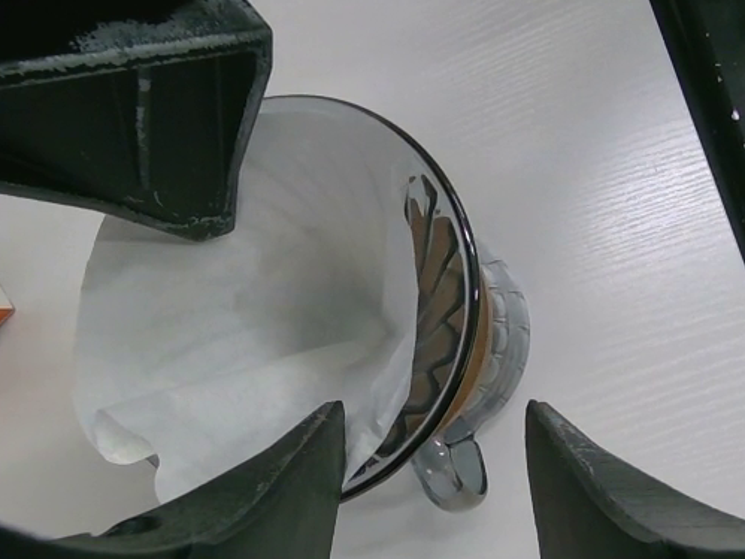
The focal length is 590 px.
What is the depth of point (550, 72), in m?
0.309
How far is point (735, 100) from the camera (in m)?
0.285
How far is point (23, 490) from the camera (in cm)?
36.0
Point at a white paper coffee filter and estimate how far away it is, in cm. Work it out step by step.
Location: (217, 341)
Edges: (80, 296), (415, 304)
Size in the image = √((415 − 80)² + (304 − 296)²) = 335 px
True size ≈ 9.4 cm
Depth = focal length × true size ÷ size in the image = 590 × 9.4 ÷ 335 = 16.6 cm
